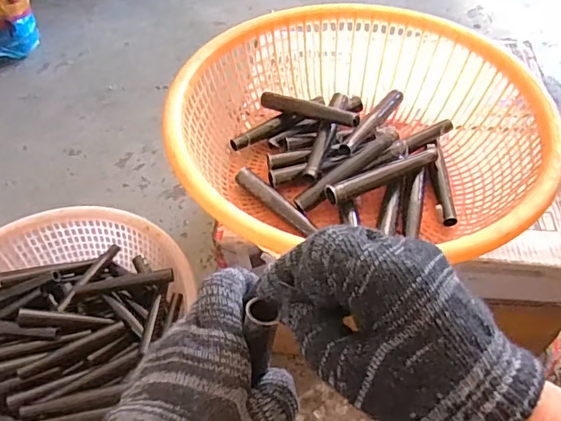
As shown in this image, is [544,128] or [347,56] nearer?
[544,128]

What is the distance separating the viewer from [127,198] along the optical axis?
0.978 metres

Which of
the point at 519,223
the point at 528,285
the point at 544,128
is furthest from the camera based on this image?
the point at 528,285

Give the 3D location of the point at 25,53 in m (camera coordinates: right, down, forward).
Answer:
(-0.654, -0.403, 1.256)

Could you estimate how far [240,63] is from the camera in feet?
2.061

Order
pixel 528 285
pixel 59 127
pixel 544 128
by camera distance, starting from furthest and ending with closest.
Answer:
pixel 59 127 → pixel 528 285 → pixel 544 128

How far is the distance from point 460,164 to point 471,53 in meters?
0.136

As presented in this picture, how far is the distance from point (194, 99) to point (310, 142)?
15.4 centimetres

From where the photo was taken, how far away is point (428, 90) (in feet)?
2.161

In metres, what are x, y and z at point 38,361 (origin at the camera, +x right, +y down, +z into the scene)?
(-0.338, 0.211, 0.685)

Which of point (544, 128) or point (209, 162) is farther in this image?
point (209, 162)

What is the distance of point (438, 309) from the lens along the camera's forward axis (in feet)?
0.645

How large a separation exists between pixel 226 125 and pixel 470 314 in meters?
0.471

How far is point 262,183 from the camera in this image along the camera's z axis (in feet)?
1.899

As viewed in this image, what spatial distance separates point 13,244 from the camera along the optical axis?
805 mm

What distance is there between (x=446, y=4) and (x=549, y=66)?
331 mm

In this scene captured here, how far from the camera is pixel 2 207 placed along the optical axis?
96.8 cm

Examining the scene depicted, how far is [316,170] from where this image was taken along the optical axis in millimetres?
571

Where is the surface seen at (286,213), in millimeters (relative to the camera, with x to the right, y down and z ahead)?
(6, 4, 559)

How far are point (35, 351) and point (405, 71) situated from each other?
0.663m

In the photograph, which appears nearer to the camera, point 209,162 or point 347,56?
point 209,162

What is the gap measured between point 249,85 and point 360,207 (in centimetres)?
22.4

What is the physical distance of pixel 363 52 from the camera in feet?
2.212
